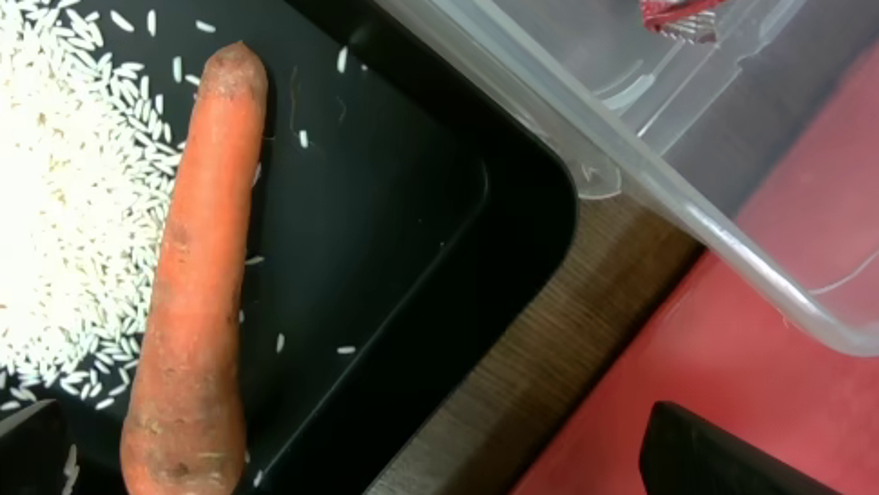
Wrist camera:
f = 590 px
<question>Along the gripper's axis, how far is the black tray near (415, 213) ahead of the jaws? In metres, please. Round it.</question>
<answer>The gripper's remaining advance to be level with the black tray near (415, 213) is 0.11 metres.</answer>
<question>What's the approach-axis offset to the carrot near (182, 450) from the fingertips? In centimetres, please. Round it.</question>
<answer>The forward offset of the carrot near (182, 450) from the gripper's fingertips along the gripper's axis is 5 centimetres.</answer>
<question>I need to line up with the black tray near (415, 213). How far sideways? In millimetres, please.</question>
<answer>The off-center distance of the black tray near (415, 213) from the gripper centerline is 18 millimetres right.</answer>
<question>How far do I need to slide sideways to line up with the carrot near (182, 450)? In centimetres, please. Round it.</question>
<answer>The left-right offset of the carrot near (182, 450) with respect to the end effector is 5 centimetres left.</answer>
